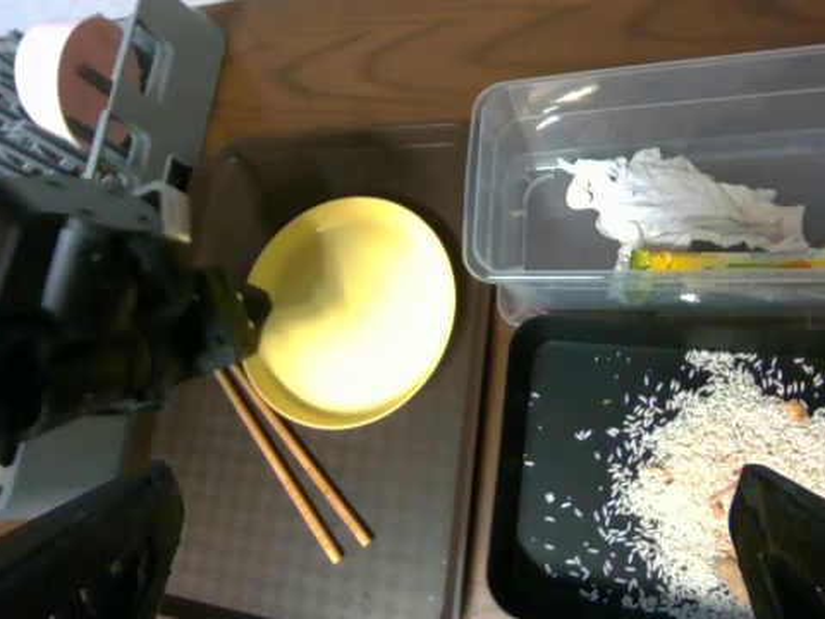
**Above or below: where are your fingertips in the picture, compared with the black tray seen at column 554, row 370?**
below

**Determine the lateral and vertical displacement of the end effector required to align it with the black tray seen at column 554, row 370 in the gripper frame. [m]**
right: 0.07 m, down: 0.13 m

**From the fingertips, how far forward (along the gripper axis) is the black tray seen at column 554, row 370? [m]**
about 0.27 m

